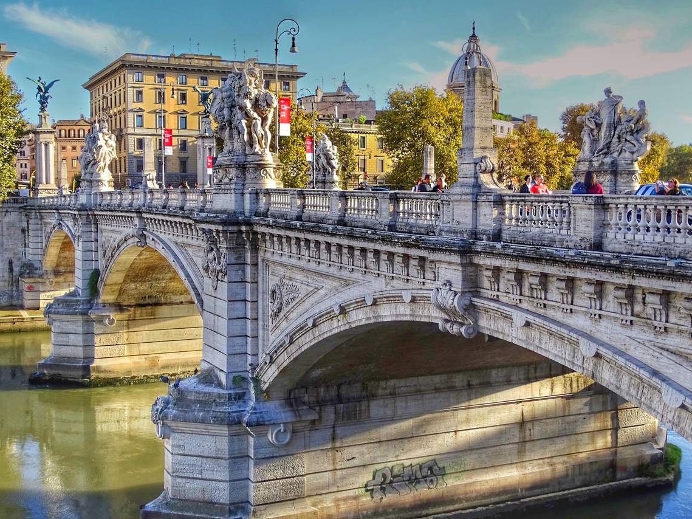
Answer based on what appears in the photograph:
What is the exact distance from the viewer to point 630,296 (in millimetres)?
10322

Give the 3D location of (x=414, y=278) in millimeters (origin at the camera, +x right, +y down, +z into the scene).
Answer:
(1128, 317, 15056)

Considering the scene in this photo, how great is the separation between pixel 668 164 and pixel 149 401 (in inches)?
1566

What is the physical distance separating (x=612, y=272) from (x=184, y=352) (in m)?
30.0

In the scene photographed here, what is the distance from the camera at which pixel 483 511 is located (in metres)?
23.6

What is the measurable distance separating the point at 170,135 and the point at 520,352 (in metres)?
23.7

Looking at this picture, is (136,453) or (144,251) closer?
(136,453)

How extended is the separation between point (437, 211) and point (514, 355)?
9.97 metres

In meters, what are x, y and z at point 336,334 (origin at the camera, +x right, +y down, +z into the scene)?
(-0.20, 1.53, 18.45)

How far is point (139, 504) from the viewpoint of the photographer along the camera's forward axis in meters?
24.3

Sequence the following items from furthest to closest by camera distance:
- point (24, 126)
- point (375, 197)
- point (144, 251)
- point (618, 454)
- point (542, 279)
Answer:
point (24, 126) → point (144, 251) → point (618, 454) → point (375, 197) → point (542, 279)

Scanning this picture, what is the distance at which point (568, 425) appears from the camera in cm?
2530

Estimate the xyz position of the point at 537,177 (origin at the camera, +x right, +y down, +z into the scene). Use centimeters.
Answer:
(379, -163, 1797)

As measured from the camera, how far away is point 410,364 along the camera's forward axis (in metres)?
22.3

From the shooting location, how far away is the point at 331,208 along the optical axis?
59.3 feet

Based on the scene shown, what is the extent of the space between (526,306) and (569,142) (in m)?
41.4

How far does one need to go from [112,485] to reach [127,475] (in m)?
0.89

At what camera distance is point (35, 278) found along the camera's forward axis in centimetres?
5289

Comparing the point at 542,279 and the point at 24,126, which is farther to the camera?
the point at 24,126

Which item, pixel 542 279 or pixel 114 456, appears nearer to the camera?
pixel 542 279

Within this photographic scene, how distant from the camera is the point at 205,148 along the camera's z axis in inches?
1518

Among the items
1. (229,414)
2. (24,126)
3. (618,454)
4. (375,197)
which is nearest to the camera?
(375,197)

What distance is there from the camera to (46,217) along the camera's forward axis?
52.8 m
